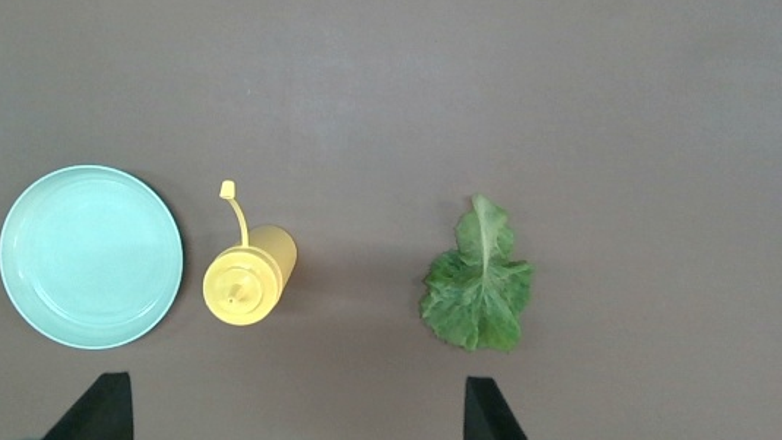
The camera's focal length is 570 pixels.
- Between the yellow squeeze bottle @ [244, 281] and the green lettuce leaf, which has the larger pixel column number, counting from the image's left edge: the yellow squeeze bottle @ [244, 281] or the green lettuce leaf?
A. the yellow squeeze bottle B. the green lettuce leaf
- B.
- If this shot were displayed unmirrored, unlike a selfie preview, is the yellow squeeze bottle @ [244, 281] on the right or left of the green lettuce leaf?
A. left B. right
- A.
